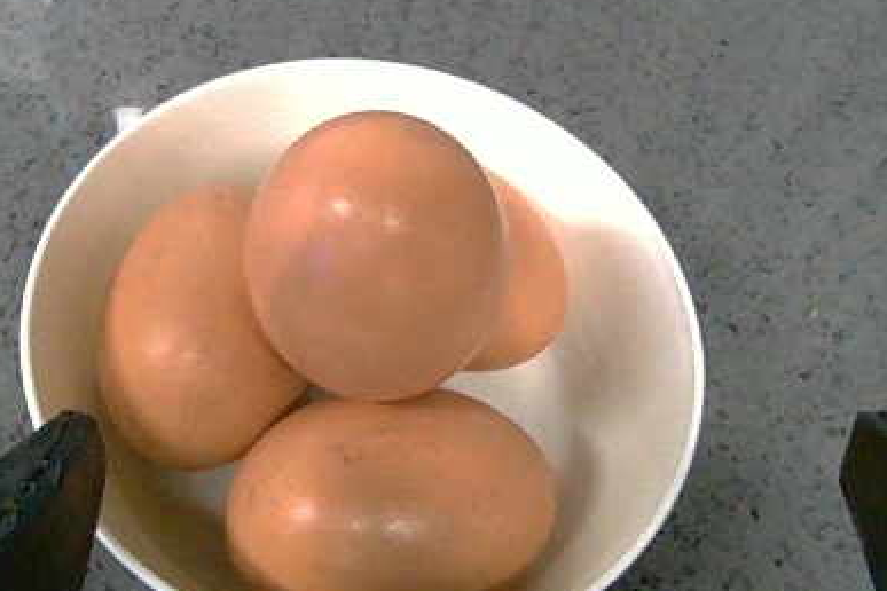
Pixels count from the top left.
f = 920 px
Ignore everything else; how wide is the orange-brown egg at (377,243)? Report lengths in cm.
3.9cm

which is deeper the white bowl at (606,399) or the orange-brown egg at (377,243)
The white bowl

